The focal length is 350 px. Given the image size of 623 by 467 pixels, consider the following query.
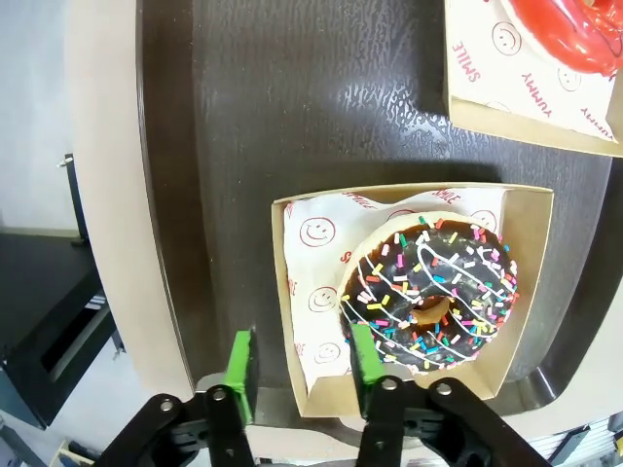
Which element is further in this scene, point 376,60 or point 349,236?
point 349,236

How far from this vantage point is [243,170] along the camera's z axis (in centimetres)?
17.8

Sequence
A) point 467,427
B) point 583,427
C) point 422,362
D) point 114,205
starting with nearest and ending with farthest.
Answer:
point 467,427, point 422,362, point 114,205, point 583,427

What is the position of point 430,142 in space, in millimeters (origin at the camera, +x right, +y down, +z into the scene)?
(60, -48, 166)

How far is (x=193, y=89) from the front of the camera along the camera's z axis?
0.160 metres

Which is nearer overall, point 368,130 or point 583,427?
point 368,130

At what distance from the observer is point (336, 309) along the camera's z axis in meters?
0.201

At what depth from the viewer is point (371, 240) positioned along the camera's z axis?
0.160 meters

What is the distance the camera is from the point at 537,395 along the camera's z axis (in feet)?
0.734

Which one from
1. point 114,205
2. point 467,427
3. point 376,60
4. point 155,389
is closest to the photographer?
point 467,427

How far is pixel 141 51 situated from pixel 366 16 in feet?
0.343

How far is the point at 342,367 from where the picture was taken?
22.2 cm

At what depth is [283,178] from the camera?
17.9cm

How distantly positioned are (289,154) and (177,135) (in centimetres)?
5.7

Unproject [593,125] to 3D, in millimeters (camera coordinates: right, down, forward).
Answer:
(158, -63, 144)

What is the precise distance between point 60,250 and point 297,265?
3.945ft

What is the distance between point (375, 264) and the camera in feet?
0.508

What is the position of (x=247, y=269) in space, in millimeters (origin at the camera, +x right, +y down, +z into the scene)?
(-37, 19, 203)

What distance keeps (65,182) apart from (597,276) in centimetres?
141.4

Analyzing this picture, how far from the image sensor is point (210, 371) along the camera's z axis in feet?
0.750

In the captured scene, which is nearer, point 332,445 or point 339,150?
point 339,150

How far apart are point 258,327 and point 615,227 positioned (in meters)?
0.247

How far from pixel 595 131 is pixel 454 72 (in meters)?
0.093
